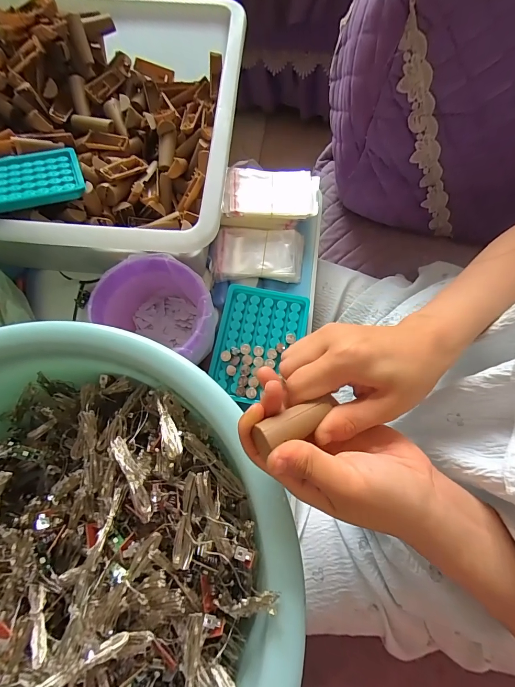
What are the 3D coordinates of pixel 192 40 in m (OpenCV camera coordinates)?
(-0.078, -0.367, 0.404)

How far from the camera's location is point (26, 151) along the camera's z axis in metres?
0.345

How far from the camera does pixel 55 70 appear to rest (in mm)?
381

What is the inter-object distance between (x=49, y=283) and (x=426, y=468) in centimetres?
44.5

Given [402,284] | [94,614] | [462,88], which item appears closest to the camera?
[94,614]

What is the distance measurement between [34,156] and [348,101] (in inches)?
13.52

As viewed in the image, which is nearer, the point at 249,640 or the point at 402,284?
the point at 249,640

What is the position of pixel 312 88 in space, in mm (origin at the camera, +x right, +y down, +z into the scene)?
(164, -766, 1001)

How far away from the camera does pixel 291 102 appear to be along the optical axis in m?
1.064

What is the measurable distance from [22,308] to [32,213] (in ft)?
0.309

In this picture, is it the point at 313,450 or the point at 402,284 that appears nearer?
the point at 313,450

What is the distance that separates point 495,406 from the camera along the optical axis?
222mm

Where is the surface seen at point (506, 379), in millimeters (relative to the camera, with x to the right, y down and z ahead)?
(155, 22, 208)

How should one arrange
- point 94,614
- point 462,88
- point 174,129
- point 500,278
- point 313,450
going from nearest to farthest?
1. point 313,450
2. point 94,614
3. point 500,278
4. point 462,88
5. point 174,129

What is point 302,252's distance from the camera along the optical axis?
1.365 ft

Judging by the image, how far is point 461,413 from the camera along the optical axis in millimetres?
242

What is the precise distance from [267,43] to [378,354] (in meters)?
1.032

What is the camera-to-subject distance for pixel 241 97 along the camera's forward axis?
3.511 ft

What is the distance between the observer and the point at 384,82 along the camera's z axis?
0.340 metres

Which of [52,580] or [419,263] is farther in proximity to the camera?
[419,263]

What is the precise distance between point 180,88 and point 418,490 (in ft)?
1.656

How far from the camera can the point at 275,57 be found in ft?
2.988

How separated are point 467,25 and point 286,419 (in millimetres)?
377
